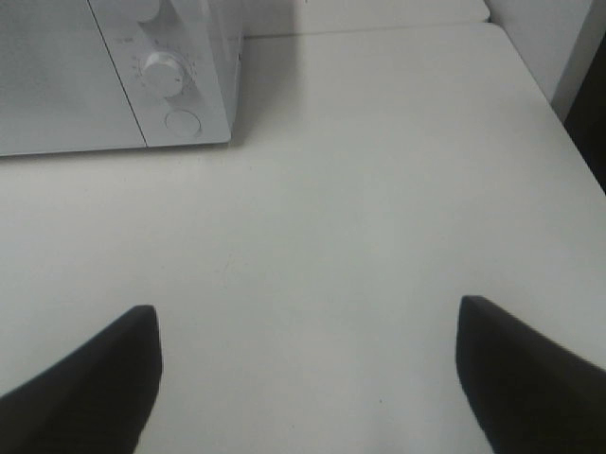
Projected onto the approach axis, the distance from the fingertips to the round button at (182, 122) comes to 15.7 inches.
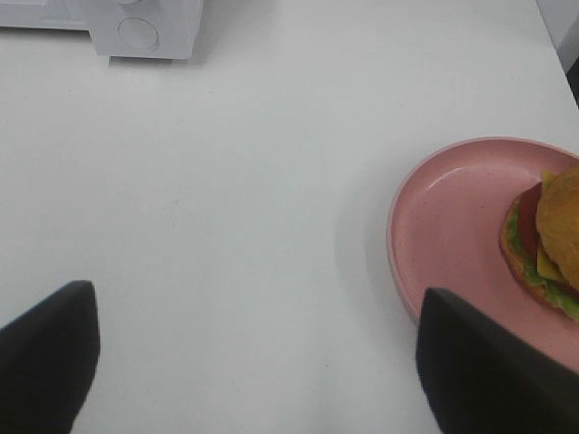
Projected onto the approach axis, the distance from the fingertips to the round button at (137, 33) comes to 15.3 inches.
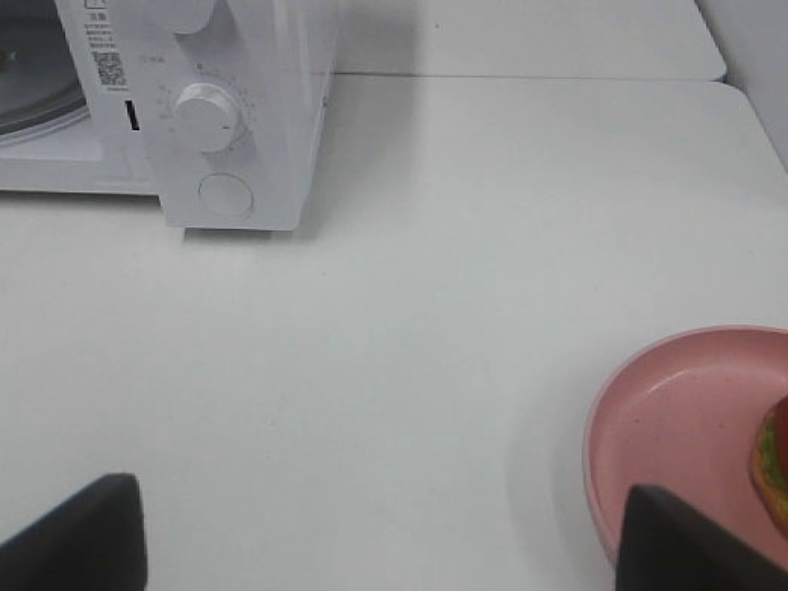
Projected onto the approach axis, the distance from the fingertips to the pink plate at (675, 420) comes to 10.4 inches.
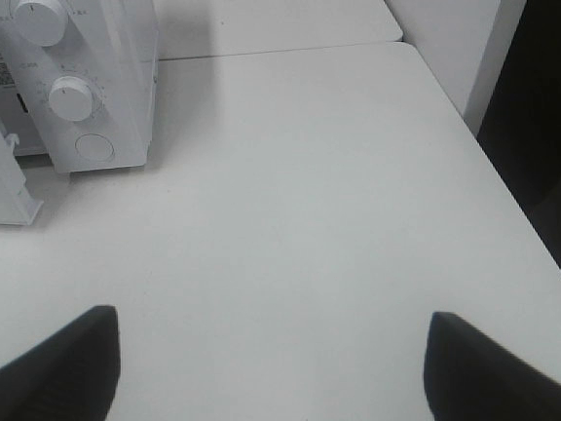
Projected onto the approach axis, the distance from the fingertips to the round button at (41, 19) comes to 12.2 inches.
